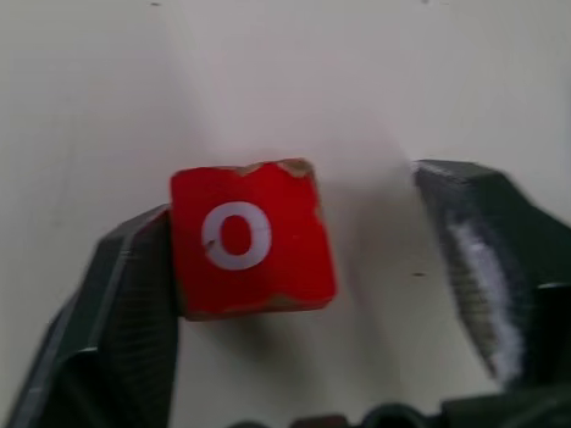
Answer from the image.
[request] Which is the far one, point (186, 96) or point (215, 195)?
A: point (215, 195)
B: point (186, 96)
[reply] B
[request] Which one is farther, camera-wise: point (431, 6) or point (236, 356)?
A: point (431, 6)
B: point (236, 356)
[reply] A
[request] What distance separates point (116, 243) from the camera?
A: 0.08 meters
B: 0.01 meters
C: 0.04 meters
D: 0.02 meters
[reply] A
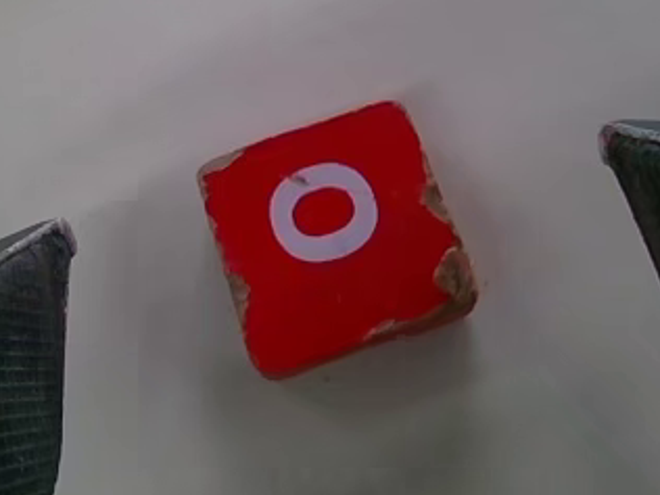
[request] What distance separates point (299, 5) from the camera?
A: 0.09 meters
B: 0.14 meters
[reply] B
